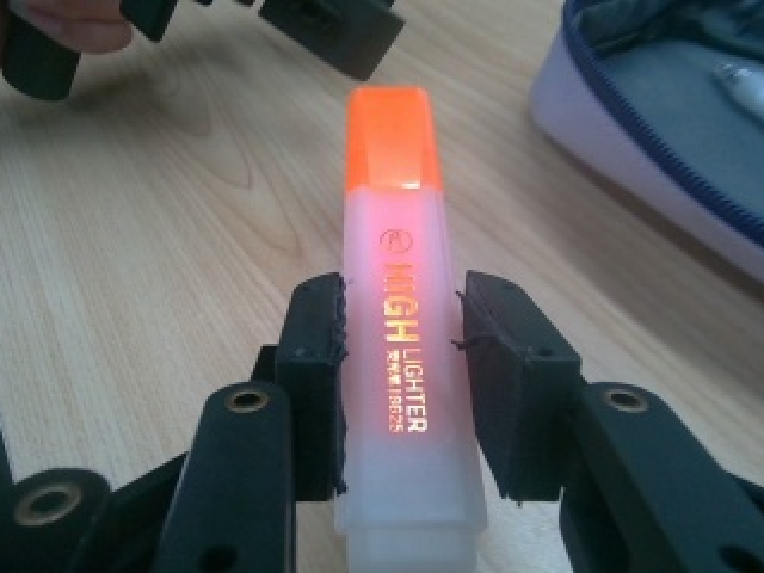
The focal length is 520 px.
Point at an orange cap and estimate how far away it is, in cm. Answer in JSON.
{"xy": [390, 125], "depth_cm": 13.6}
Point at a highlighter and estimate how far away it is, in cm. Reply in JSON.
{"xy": [411, 512], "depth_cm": 7.8}
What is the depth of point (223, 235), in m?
0.18
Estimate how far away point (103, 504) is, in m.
0.06
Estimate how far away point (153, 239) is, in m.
0.18
